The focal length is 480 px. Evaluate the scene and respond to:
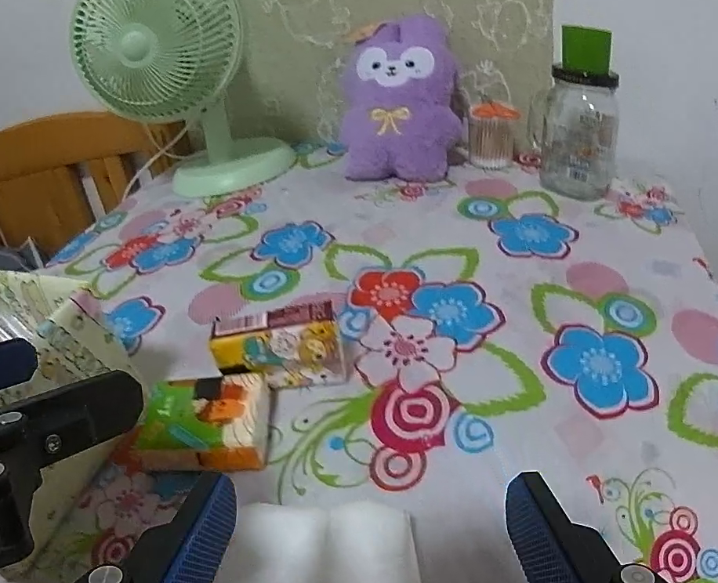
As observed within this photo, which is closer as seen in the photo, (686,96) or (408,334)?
(408,334)

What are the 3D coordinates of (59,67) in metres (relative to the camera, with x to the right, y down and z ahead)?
(-0.564, -0.448, 0.722)

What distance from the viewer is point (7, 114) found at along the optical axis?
0.82 m

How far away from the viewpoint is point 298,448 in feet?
0.84

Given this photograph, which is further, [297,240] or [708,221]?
[708,221]

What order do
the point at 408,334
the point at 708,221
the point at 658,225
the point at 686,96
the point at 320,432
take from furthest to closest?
the point at 708,221 > the point at 686,96 > the point at 658,225 > the point at 408,334 > the point at 320,432

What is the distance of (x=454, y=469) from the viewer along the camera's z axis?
0.23 m

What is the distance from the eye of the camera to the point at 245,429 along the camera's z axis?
0.780 feet

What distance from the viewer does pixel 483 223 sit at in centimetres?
44.6

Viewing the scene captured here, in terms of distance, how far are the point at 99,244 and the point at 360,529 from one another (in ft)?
1.57

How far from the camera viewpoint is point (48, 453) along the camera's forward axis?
0.319ft

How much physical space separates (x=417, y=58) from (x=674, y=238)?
0.34m

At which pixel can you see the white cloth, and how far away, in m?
[318,580], 0.172 m

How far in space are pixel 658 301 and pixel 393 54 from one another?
395 millimetres

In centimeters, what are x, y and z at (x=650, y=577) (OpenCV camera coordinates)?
(5.2, 4.9, 6.3)

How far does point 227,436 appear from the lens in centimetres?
23.6

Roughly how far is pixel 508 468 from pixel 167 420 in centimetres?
18.6

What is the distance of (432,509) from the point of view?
0.708ft
